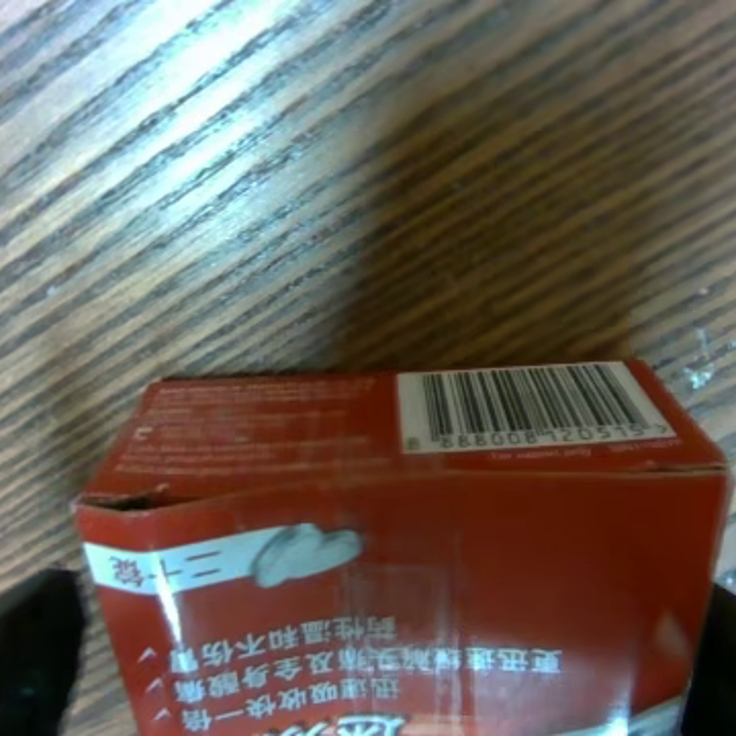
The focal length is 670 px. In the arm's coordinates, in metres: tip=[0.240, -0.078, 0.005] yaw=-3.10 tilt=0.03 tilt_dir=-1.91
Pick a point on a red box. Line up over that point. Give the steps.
Red box: at (399, 550)
Going straight down, the gripper lands at: (358, 608)
Error right in the picture ≈ 0.004 m
Error up in the picture ≈ 0.025 m
Picture right, in the arm's axes = (cos(yaw), sin(yaw)) = (cos(-3.10), sin(-3.10)) = (-0.999, -0.042)
Picture up, in the arm's axes = (-sin(yaw), cos(yaw)) = (0.042, -0.999)
Move = error right × picture right + error up × picture up = 0.004 × (-0.999, -0.042) + 0.025 × (0.042, -0.999) = (-0.003, -0.025) m
Target = tip + move = (0.240, -0.078) + (-0.003, -0.025) = (0.237, -0.103) m
Length of the move = √((-0.003)² + (-0.025)²) = 0.025 m
Lined up already (within 0.02 m)? 0.025 ≥ 0.02, so no
